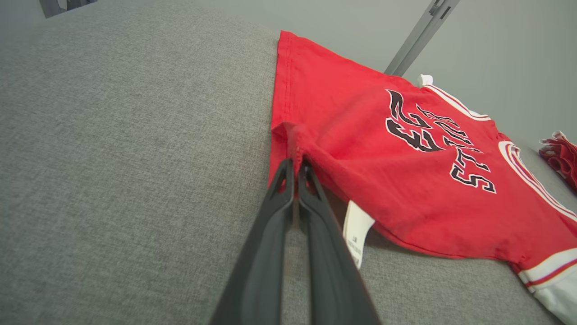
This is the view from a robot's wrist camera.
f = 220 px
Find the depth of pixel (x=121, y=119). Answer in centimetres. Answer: 14.8 centimetres
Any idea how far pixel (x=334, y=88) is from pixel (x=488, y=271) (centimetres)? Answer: 22.5 centimetres
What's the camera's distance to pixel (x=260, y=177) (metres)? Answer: 0.155 metres
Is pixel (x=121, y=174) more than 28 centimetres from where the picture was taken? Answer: No
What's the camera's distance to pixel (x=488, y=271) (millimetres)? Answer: 170 millimetres
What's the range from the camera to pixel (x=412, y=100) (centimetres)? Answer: 31.1 centimetres
